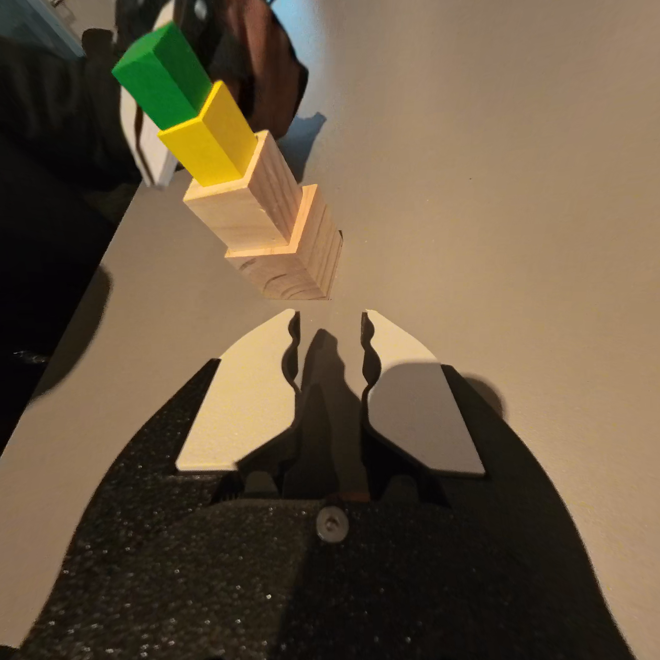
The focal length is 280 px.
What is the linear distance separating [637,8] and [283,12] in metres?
0.51

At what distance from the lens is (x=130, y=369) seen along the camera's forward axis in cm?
23.3

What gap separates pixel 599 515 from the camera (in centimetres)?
10.4

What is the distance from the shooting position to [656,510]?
0.326ft

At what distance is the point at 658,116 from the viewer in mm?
159

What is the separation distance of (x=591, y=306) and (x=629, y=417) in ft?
0.17

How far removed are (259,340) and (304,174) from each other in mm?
220

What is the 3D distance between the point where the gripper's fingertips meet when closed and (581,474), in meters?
0.13

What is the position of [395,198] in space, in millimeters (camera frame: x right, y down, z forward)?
(49, -98, 206)

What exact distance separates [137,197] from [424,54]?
1.234ft

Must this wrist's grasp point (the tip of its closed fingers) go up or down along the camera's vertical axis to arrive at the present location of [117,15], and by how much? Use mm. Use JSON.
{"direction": "up", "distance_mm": 201}

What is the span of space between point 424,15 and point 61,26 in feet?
8.89

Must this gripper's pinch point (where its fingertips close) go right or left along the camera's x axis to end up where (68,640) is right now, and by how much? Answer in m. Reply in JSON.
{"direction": "left", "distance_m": 0.034}

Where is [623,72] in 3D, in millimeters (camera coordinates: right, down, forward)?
(191, -167, 180)

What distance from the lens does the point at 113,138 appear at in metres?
0.34

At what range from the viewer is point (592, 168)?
6.33 inches

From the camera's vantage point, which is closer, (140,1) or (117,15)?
(140,1)

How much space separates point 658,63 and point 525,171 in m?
0.10

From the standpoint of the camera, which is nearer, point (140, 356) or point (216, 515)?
point (216, 515)

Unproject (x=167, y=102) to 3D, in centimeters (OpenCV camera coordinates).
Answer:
(-5.8, -8.2, 10.0)

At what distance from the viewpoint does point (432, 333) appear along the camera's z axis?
0.509 ft

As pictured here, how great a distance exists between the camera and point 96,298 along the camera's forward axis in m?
0.30

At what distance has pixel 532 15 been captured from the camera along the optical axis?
0.773 ft

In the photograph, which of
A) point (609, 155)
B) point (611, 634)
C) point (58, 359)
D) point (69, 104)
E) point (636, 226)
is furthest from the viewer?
point (69, 104)

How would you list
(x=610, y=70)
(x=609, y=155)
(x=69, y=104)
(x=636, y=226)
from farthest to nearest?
(x=69, y=104)
(x=610, y=70)
(x=609, y=155)
(x=636, y=226)

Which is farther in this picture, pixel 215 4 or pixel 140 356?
pixel 140 356

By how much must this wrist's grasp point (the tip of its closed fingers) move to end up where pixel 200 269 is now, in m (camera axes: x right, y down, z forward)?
(-0.120, -0.045, 0.114)
